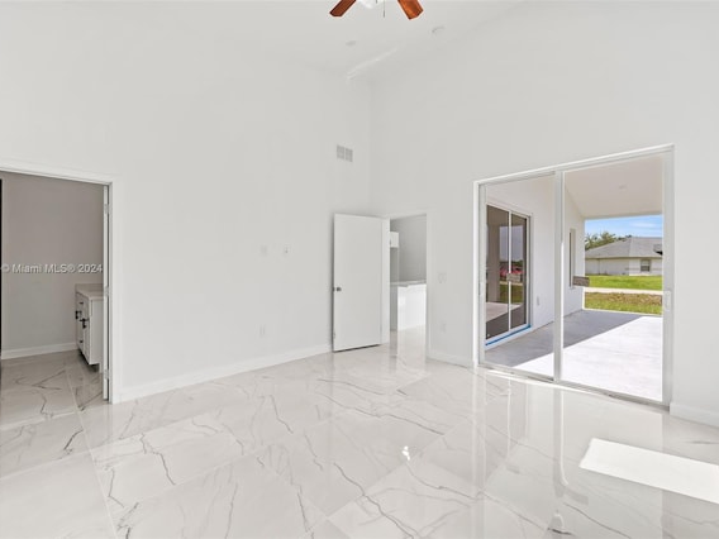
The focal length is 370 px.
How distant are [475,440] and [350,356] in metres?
2.54

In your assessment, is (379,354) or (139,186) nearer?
(139,186)

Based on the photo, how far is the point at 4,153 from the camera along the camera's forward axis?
2.82 metres

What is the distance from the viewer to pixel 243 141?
4286mm

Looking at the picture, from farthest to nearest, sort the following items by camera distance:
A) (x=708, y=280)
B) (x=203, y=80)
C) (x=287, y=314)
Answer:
(x=287, y=314) > (x=203, y=80) > (x=708, y=280)

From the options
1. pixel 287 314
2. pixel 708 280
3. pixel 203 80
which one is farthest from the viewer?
pixel 287 314

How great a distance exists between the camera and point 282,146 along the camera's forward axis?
466cm

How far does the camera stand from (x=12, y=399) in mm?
3331

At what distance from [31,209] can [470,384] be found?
607 centimetres

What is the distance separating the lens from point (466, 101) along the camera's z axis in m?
4.54

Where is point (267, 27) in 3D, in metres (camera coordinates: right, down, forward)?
(-1.02, -2.67, 4.01)

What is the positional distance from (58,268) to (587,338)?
6801 millimetres

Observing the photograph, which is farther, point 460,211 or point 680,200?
point 460,211

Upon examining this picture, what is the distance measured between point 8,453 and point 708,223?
546cm

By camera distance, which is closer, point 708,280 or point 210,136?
point 708,280

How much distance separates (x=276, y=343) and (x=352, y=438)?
2.18 meters

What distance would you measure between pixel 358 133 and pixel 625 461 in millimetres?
4894

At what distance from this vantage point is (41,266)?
194 inches

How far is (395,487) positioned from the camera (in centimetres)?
214

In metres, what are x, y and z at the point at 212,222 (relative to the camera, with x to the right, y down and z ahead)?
(-1.63, -0.52, 4.01)

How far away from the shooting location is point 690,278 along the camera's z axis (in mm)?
3142

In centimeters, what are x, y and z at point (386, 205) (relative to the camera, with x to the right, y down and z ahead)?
(40, -95, 552)

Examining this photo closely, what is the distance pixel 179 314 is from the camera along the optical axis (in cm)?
379
